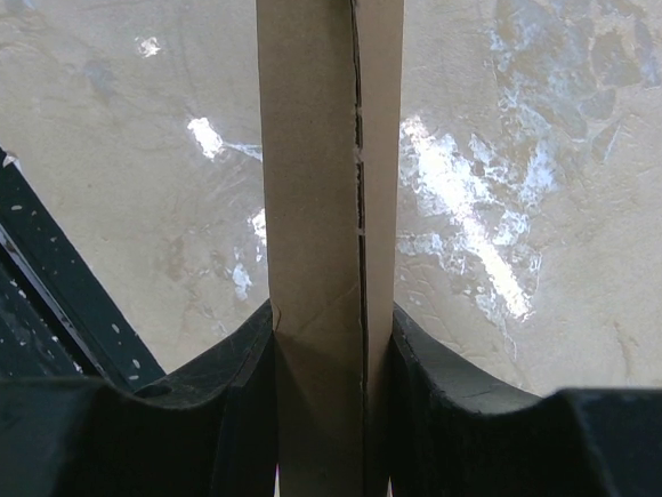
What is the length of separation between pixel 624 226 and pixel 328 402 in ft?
0.666

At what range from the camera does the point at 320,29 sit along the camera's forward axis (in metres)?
0.093

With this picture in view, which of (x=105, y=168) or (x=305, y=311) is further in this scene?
(x=105, y=168)

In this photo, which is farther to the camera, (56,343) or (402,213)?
(56,343)

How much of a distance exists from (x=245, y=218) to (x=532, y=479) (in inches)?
8.62

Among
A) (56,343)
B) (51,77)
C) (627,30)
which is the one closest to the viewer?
(627,30)

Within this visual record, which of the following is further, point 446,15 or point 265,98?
point 446,15

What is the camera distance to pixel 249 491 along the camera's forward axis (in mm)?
84

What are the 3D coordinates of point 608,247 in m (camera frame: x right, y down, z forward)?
(0.149, -0.001, 0.236)

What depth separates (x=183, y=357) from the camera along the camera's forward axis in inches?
10.41

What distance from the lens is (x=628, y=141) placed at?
0.742 ft

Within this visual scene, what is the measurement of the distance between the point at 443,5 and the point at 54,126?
0.706ft

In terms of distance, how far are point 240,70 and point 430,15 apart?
100mm

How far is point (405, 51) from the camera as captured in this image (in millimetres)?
226

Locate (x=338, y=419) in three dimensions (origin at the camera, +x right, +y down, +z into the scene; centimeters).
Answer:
(0.2, 4.4, 11.6)

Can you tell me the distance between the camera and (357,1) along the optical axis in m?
0.090

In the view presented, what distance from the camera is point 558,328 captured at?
0.246 m

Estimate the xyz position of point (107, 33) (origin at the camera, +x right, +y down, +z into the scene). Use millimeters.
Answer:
(-117, -112, 234)

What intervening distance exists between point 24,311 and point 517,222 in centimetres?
28.6

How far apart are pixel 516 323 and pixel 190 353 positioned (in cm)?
18.8

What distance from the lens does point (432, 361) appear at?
0.289 feet

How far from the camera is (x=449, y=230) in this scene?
24.1cm

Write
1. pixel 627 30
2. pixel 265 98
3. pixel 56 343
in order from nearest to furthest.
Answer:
1. pixel 265 98
2. pixel 627 30
3. pixel 56 343
